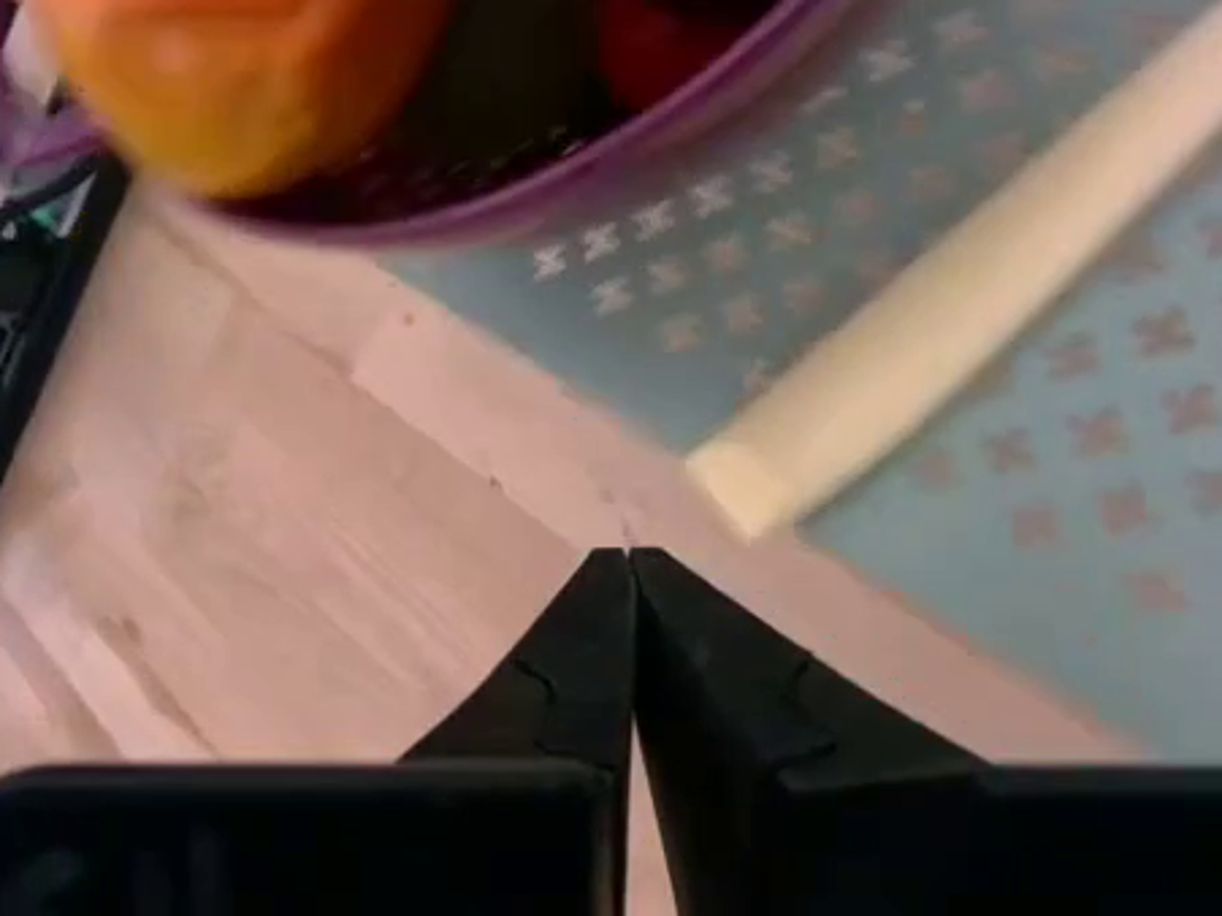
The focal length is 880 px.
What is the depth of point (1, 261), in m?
0.474
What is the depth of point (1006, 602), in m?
0.131
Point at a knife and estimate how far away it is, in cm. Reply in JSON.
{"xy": [1022, 239], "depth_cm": 13.0}
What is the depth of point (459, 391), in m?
0.370
